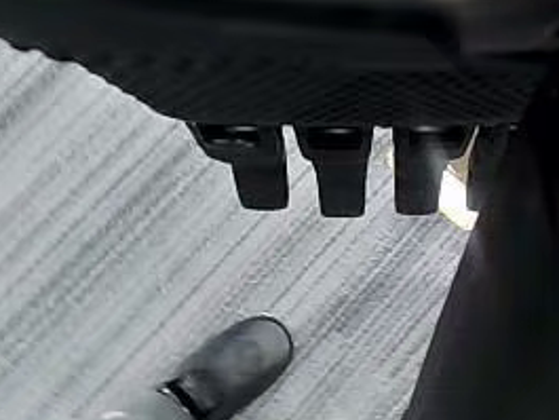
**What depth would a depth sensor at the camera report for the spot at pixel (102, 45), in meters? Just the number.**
0.076

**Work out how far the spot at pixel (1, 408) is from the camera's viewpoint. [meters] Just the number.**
0.607

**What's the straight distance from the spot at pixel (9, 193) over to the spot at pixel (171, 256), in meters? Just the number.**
0.158

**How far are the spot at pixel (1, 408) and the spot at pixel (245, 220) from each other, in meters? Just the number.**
0.276

